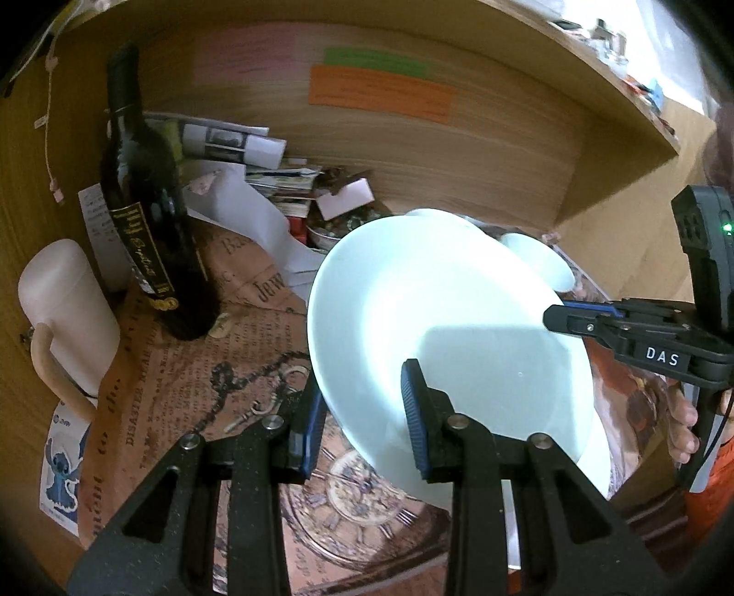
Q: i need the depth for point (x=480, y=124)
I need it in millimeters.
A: It's roughly 359 mm from the lens.
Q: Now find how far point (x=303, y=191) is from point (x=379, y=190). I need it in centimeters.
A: About 16.3 cm, straight-line.
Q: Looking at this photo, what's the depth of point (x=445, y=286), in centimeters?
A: 16.4 cm or so.
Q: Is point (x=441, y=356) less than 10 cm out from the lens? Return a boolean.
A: False
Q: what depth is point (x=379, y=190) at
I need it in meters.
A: Estimated at 0.421 m.
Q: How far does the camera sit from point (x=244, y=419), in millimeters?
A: It's 197 mm away.
